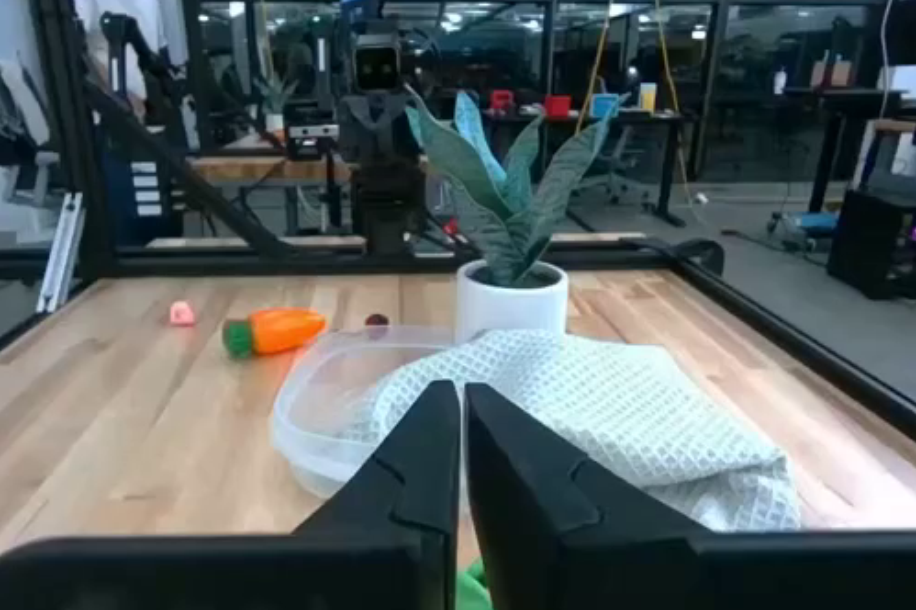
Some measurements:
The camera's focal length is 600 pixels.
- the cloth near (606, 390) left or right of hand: right
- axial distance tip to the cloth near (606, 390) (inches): 9.2
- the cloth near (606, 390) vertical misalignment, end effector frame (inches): down: 4.9
